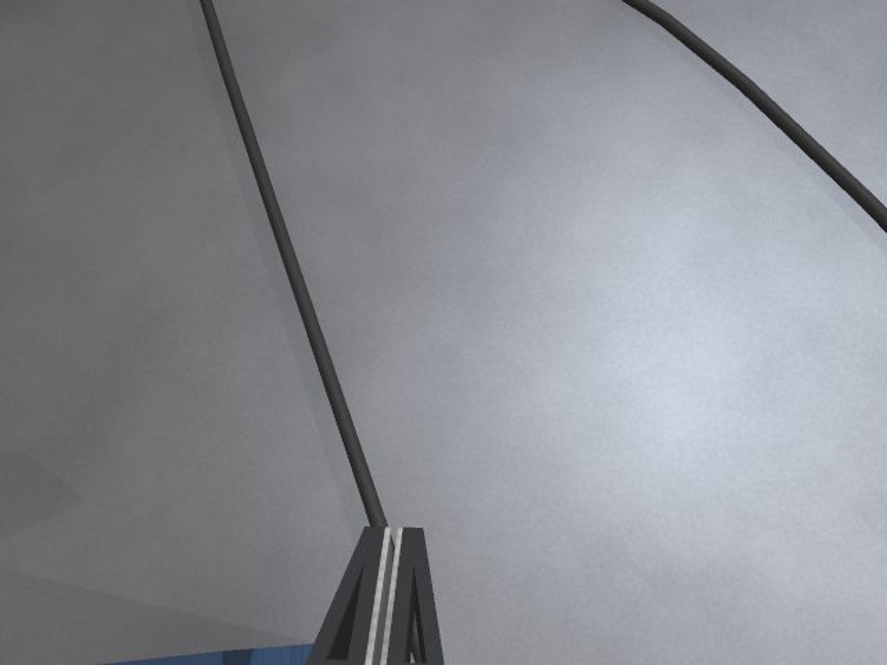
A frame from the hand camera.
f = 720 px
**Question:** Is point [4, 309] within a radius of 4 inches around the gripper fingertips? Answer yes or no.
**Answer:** no

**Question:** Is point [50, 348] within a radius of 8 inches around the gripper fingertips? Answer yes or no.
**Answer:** yes

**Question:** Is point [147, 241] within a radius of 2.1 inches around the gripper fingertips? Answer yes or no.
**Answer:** no

